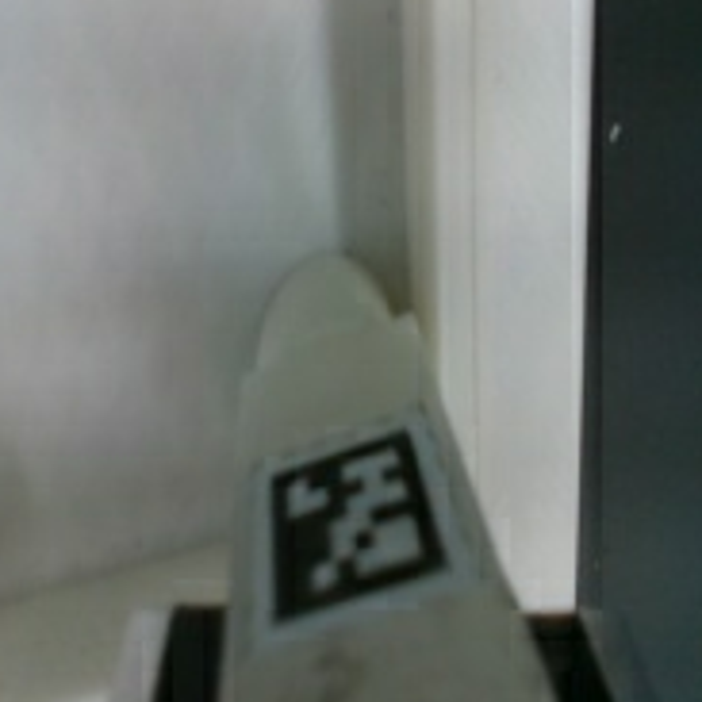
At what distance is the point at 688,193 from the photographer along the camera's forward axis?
14.4cm

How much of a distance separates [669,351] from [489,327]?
0.067 m

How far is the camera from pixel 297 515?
0.073 metres

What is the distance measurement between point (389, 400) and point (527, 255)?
0.038m

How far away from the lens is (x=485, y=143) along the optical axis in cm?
10.3

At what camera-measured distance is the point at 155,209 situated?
0.399ft

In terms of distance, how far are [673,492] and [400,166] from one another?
0.298 feet

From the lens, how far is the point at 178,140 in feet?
0.393

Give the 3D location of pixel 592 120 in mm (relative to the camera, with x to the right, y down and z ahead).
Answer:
(54, -29, 136)

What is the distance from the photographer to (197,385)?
5.14 inches

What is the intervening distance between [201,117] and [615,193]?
9.3 centimetres

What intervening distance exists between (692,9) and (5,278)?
14.8 cm

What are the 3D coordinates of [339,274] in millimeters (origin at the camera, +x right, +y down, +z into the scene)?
(-2, -9, 124)

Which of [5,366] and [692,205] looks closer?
[5,366]

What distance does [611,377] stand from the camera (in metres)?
0.151

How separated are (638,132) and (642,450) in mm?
46

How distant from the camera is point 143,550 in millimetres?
137

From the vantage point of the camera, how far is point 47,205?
0.118 meters

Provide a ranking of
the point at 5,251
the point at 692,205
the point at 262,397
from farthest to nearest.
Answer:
the point at 692,205 → the point at 5,251 → the point at 262,397

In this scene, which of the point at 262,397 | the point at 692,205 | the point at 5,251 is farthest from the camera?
the point at 692,205

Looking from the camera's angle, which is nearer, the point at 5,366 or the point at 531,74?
the point at 531,74

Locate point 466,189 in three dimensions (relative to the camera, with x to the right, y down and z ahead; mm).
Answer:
(20, -16, 104)

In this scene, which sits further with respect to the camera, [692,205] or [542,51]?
[692,205]
